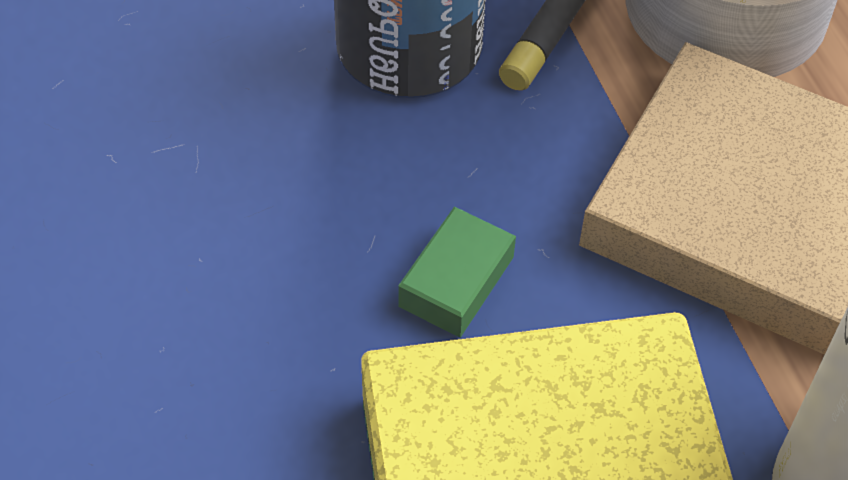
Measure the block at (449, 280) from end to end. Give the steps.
Actual size: about 3.8 cm
Opposite edges: (424, 319), (488, 223)
Size in the image = sqrt((488 - 424)^2 + (319 - 223)^2) = 115 px
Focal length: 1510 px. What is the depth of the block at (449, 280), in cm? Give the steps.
Distance = focal length * actual size / size in the image = 1510 * 3.8 / 115 = 49.9 cm
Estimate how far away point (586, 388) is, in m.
0.438
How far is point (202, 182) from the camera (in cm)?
51.6
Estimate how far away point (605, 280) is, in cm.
49.6
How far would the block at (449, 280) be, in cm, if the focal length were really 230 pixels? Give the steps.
Distance = focal length * actual size / size in the image = 230 * 3.8 / 115 = 7.6 cm
